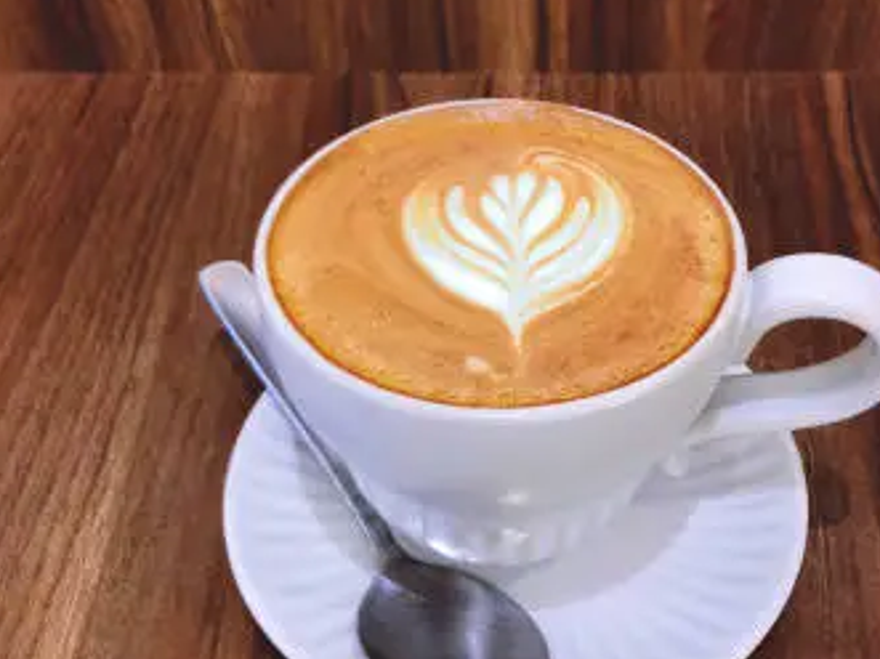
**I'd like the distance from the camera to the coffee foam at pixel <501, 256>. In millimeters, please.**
approx. 427 millimeters

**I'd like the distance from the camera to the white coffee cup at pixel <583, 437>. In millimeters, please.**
approx. 391 millimeters

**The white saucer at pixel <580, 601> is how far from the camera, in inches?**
approx. 16.7 inches

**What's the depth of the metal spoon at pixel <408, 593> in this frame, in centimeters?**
approx. 41.9 centimeters

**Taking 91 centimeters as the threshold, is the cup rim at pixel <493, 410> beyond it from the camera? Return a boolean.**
false

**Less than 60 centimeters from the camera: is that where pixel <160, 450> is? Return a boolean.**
true

